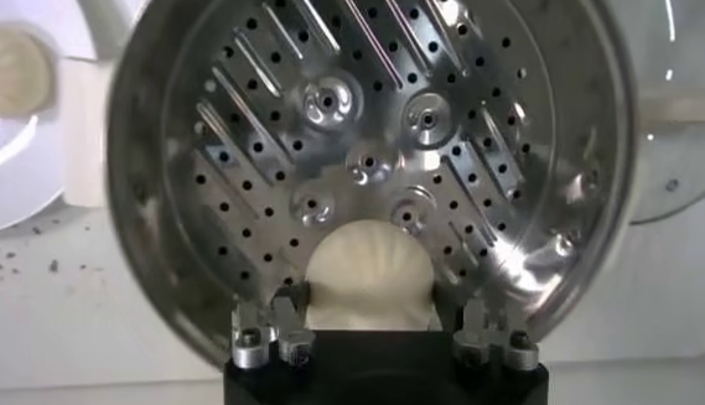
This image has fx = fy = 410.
Prompt: Give the depth of the perforated tray @ 367,152 relative to the camera.
Response: 30 cm.

Prompt: Length of the straight line joining the perforated tray @ 367,152 and point 281,346?
Response: 18 cm.

Prompt: Point 442,245 is how far from the camera?
Response: 32 cm.

Prompt: depth of the bun @ 368,276
Response: 23 cm.

Prompt: the depth at point 84,41?
Response: 36 cm.

Prompt: point 649,237 or point 153,250 nearer to camera
Response: Point 153,250.

Prompt: Please report the distance between the lens and point 644,300.
Response: 54 cm.

Prompt: How far back from the lens is point 281,346?
Response: 15 cm.

